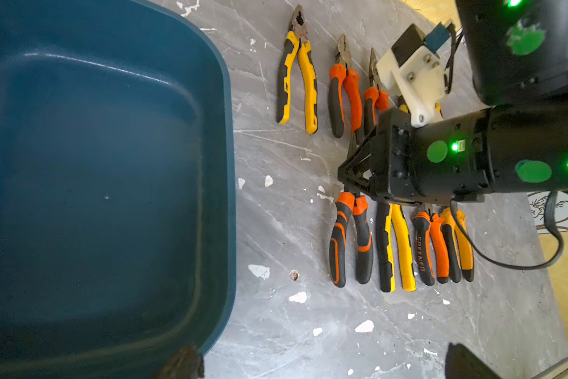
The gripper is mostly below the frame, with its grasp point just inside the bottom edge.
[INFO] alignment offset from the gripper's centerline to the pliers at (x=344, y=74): 3 cm right / 9 cm up
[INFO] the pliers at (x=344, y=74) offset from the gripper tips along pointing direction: 34 cm
